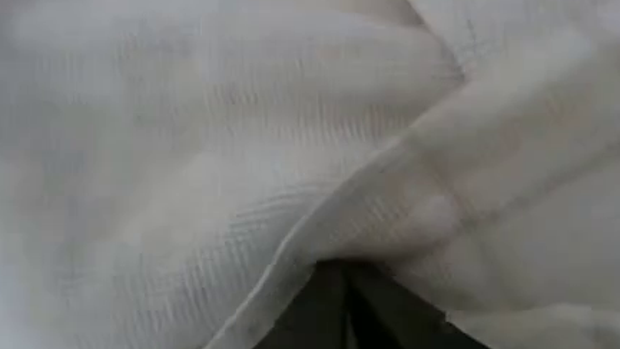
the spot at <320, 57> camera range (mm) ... 107
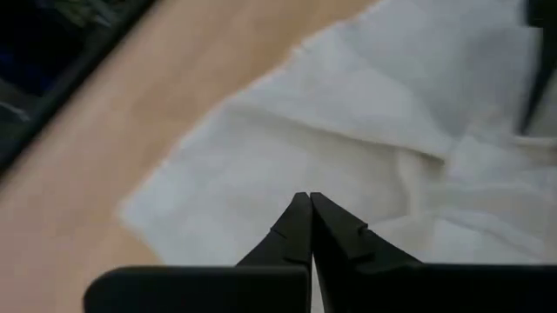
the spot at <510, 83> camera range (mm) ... 211
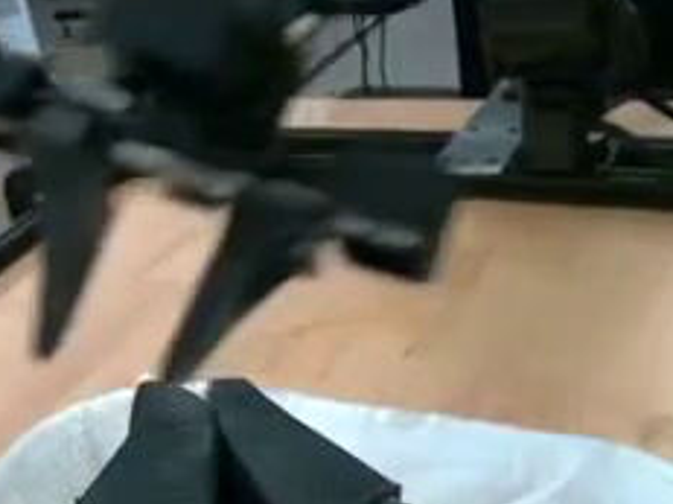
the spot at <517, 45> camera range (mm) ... 640
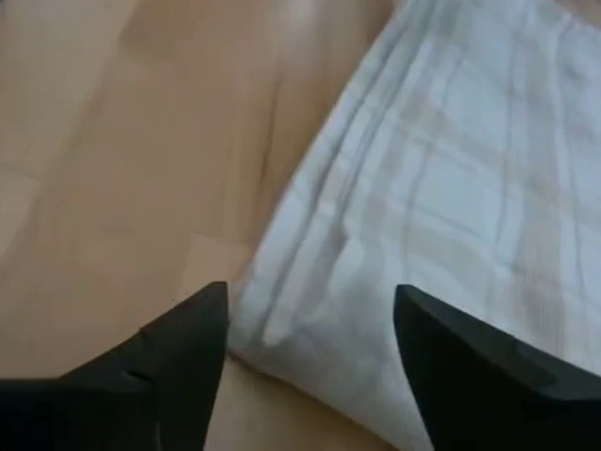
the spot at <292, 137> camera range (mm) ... 168
